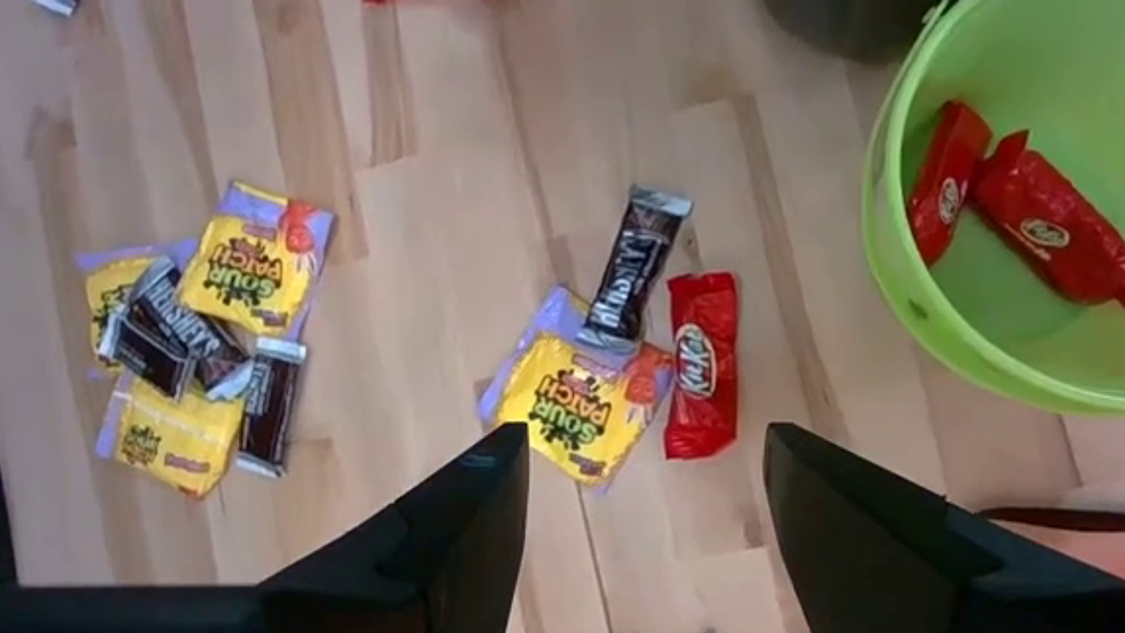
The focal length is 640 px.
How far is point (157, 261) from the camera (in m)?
0.37
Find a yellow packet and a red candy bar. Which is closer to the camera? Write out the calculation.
Yellow packet: at (255, 267), depth ≈ 35.8 cm
Red candy bar: at (698, 432), depth ≈ 30.2 cm
Compare the depths: 30.2 < 35.8
Answer: red candy bar
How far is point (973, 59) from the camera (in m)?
0.24
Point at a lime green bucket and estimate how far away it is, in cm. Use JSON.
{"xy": [1100, 71], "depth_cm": 24.7}
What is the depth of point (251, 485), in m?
0.36
